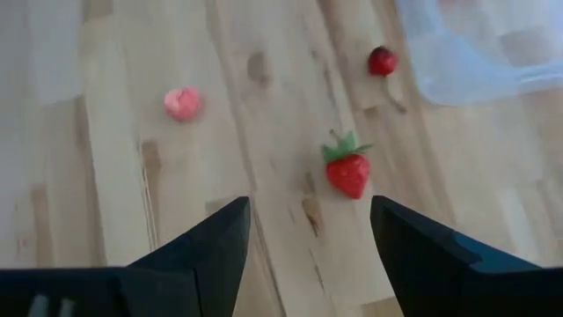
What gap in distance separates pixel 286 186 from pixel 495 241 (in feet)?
0.542

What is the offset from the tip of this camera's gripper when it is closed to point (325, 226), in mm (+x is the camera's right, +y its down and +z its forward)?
(20, 34, 116)

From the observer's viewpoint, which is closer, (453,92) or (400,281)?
(400,281)

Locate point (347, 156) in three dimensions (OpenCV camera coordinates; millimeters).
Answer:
(46, -3, 212)

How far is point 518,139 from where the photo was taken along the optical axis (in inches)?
8.85

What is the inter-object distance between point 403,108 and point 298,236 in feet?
0.440

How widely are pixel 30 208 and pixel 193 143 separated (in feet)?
0.498

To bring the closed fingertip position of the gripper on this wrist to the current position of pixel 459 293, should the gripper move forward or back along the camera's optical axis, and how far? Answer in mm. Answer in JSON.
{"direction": "back", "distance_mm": 49}

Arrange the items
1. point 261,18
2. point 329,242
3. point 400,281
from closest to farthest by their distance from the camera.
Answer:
point 400,281
point 329,242
point 261,18

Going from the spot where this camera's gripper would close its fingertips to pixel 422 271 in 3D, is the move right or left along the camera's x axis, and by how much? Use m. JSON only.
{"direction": "right", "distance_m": 0.024}

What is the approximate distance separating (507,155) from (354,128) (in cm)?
12.1

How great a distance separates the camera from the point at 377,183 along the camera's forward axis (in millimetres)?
226

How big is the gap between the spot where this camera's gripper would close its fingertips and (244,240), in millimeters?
29

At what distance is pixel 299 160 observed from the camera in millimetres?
234

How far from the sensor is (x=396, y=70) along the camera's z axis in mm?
239

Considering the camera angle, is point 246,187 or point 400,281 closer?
point 400,281

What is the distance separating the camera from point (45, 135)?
0.251 meters

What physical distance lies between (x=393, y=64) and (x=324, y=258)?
0.530 ft

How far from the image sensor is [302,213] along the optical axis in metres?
0.228

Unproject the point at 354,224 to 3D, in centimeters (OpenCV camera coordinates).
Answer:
(5.4, 5.1, 22.3)

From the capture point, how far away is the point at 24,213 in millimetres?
243

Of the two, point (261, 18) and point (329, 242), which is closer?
point (329, 242)

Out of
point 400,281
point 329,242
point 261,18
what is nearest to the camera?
point 400,281

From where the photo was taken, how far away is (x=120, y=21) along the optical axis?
261mm

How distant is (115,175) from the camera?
0.793ft

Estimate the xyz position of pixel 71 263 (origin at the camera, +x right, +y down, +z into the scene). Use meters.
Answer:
(-0.178, 0.086, 0.234)

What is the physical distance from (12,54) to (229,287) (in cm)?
32.9
